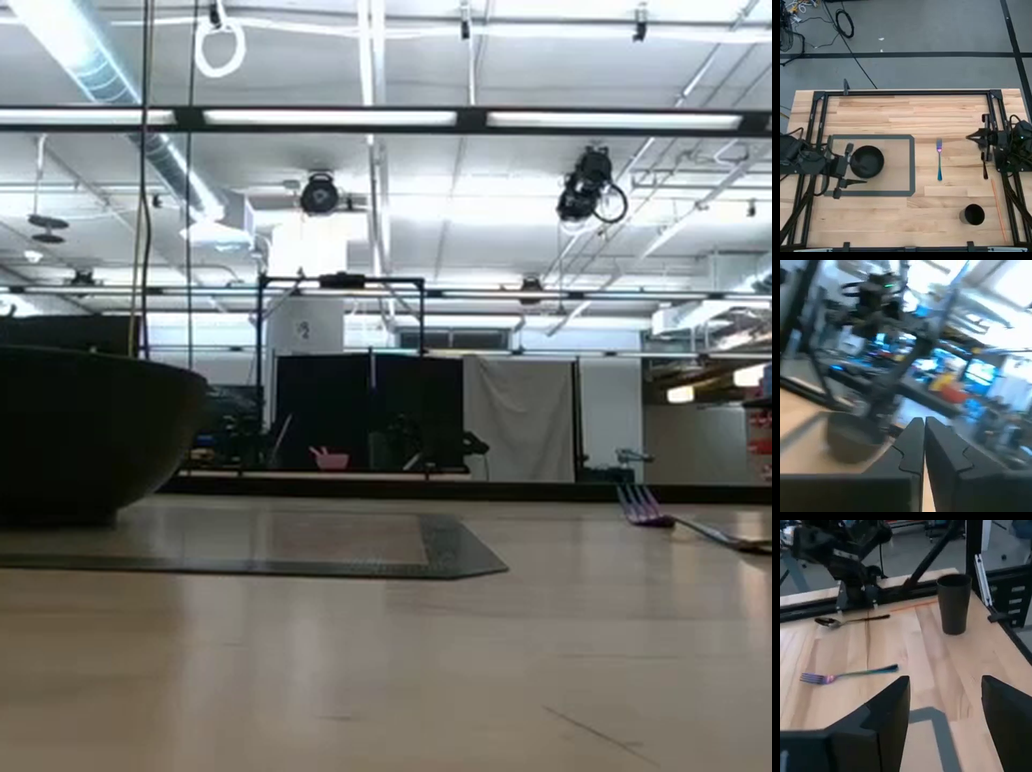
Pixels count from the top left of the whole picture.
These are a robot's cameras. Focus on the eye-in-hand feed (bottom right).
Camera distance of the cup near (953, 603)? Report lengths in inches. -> 19.3
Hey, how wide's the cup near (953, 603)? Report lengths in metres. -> 0.065
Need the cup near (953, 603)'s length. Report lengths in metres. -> 0.139
